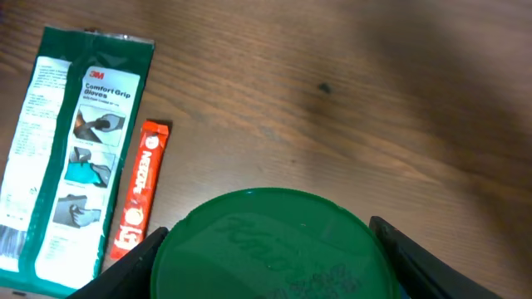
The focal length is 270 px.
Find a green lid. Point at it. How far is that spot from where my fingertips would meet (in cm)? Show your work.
Where the fingertips would meet: at (263, 247), depth ~ 9.5 cm
Green lid: at (268, 243), depth ~ 7.4 cm
Ahead = object depth - fingertip depth = 7.4 - 9.5 = -2.1 cm
Right of the fingertips ~ 0.2 cm
Down from the fingertips ~ -0.9 cm
Straight-line distance = sqrt(ahead**2 + right**2 + down**2) = sqrt((-2.1)**2 + 0.2**2 + (-0.9)**2) = 2.3 cm
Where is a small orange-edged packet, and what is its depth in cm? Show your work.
Position in the image: (154, 134)
Edges: (128, 189), (153, 195)
Span in the image = sqrt((153 - 128)**2 + (195 - 189)**2) = 26 px
Actual span ~ 2.8 cm
Distance from the camera = focal length * actual span / span in the image = 270 * 2.8 / 26 = 29.1 cm
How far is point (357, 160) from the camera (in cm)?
29.8
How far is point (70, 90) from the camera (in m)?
0.304
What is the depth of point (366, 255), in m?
0.074
